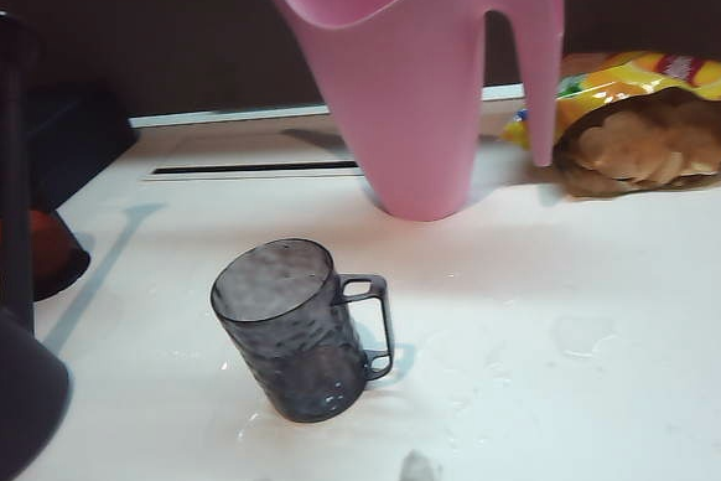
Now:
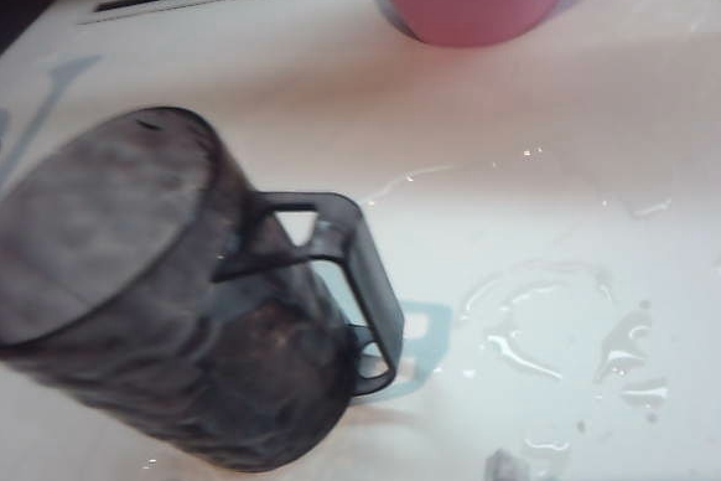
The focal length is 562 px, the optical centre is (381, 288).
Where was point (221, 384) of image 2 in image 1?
[318, 358]
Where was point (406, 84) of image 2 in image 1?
[384, 237]
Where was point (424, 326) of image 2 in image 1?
[401, 354]
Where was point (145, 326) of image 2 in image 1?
[303, 321]
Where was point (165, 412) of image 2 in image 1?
[293, 369]
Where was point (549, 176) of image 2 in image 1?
[462, 286]
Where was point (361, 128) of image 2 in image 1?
[358, 258]
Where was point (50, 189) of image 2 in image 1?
[238, 271]
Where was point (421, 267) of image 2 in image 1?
[397, 327]
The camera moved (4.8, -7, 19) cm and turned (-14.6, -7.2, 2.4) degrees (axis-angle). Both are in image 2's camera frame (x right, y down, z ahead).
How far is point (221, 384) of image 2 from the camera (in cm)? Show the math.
In image 1: (318, 358)
Lens distortion: small
Without the rotation = (318, 358) rotated by (14.6, 7.2, -2.4) degrees = (389, 215)
Shift in y = 215 - 384 = -169 px
Pixels from centre = 215 - 288 = -73 px
Depth = (focal length · move down - pixels from centre · move ahead) / shift = (562 · (-7) - (-73) · 19) / (-169) = (-3934 - (-1387)) / (-169) = -2547 / (-169) = 15.1 cm
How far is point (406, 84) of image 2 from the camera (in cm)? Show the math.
In image 1: (384, 237)
Lens distortion: small
Without the rotation = (384, 237) rotated by (14.6, 7.2, -2.4) degrees = (452, 83)
Shift in x = 452 - 406 = 46 px
Pixels from centre = 452 - 381 = 71 px
Depth = (focal length · move right - pixels from centre · move ahead) / shift = (562 · 4.8 - 71 · 19) / 46 = (2697.6 - 1349) / 46 = 1348.6 / 46 = 29.3 cm
